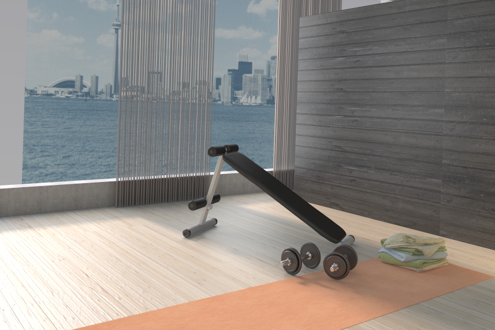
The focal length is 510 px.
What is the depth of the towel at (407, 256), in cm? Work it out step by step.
Opposite edges: (378, 251), (446, 256)
Real size ≈ 49.2 cm
Size in pixels = sqrt((446 - 378)^2 + (256 - 251)^2) = 68 px
Depth = focal length * real size / size in pixels = 510 * 49.2 / 68 = 369.0 cm
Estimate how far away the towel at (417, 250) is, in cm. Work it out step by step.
Opposite edges: (380, 242), (444, 247)
Real size ≈ 46.3 cm
Size in pixels = sqrt((444 - 380)^2 + (247 - 242)^2) = 64 px
Depth = focal length * real size / size in pixels = 510 * 46.3 / 64 = 369.0 cm
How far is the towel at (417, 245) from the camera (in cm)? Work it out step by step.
Opposite edges: (381, 240), (443, 247)
Real size ≈ 45.5 cm
Size in pixels = sqrt((443 - 381)^2 + (247 - 240)^2) = 62 px
Depth = focal length * real size / size in pixels = 510 * 45.5 / 62 = 374.3 cm
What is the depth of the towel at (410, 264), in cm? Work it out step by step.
Opposite edges: (378, 254), (444, 261)
Real size ≈ 47.9 cm
Size in pixels = sqrt((444 - 378)^2 + (261 - 254)^2) = 66 px
Depth = focal length * real size / size in pixels = 510 * 47.9 / 66 = 370.1 cm
